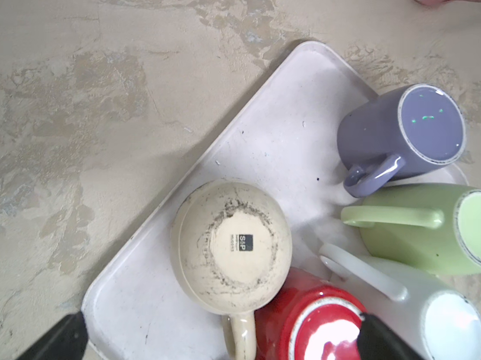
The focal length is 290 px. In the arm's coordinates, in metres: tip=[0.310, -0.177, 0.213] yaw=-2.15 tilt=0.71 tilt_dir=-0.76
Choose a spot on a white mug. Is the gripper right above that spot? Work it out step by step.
White mug: pixel (452, 335)
Spot straight below the gripper: (193, 253)
Error right in the image ~ 0.183 m
Error up in the image ~ -0.053 m
Image right, in the arm's axes = (cos(yaw), sin(yaw)) = (cos(-2.15), sin(-2.15)) = (-0.547, -0.837)
Image up, in the arm's axes = (-sin(yaw), cos(yaw)) = (0.837, -0.547)
Move = error right * image right + error up * image up = 0.183 * (-0.547, -0.837) + (-0.053) * (0.837, -0.547) = (-0.144, -0.124) m
New position = tip + move = (0.310, -0.177) + (-0.144, -0.124) = (0.166, -0.301) m
Distance to move = sqrt((-0.144)**2 + (-0.124)**2) = 0.190 m
Lined up (within 0.02 m)? 0.190 >= 0.02, so no
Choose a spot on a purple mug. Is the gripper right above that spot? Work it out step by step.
Purple mug: pixel (406, 129)
Spot straight below the gripper: (193, 253)
Error right in the image ~ 0.190 m
Error up in the image ~ 0.093 m
Image right, in the arm's axes = (cos(yaw), sin(yaw)) = (cos(-2.15), sin(-2.15)) = (-0.547, -0.837)
Image up, in the arm's axes = (-sin(yaw), cos(yaw)) = (0.837, -0.547)
Move = error right * image right + error up * image up = 0.190 * (-0.547, -0.837) + 0.093 * (0.837, -0.547) = (-0.026, -0.210) m
New position = tip + move = (0.310, -0.177) + (-0.026, -0.210) = (0.284, -0.387) m
Distance to move = sqrt((-0.026)**2 + (-0.210)**2) = 0.212 m
Lined up (within 0.02 m)? 0.212 >= 0.02, so no
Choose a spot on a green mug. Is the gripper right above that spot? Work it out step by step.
Green mug: pixel (473, 232)
Spot straight below the gripper: (193, 253)
Error right in the image ~ 0.220 m
Error up in the image ~ 0.011 m
Image right, in the arm's axes = (cos(yaw), sin(yaw)) = (cos(-2.15), sin(-2.15)) = (-0.547, -0.837)
Image up, in the arm's axes = (-sin(yaw), cos(yaw)) = (0.837, -0.547)
Move = error right * image right + error up * image up = 0.220 * (-0.547, -0.837) + 0.011 * (0.837, -0.547) = (-0.111, -0.190) m
New position = tip + move = (0.310, -0.177) + (-0.111, -0.190) = (0.199, -0.367) m
Distance to move = sqrt((-0.111)**2 + (-0.190)**2) = 0.220 m
Lined up (within 0.02 m)? 0.220 >= 0.02, so no
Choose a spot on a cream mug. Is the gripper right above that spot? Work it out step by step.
Cream mug: pixel (232, 246)
Spot straight below the gripper: (193, 253)
Error right in the image ~ 0.027 m
Error up in the image ~ 0.004 m
Image right, in the arm's axes = (cos(yaw), sin(yaw)) = (cos(-2.15), sin(-2.15)) = (-0.547, -0.837)
Image up, in the arm's axes = (-sin(yaw), cos(yaw)) = (0.837, -0.547)
Move = error right * image right + error up * image up = 0.027 * (-0.547, -0.837) + 0.004 * (0.837, -0.547) = (-0.011, -0.025) m
New position = tip + move = (0.310, -0.177) + (-0.011, -0.025) = (0.299, -0.202) m
Distance to move = sqrt((-0.011)**2 + (-0.025)**2) = 0.027 m
Lined up (within 0.02 m)? 0.027 >= 0.02, so no
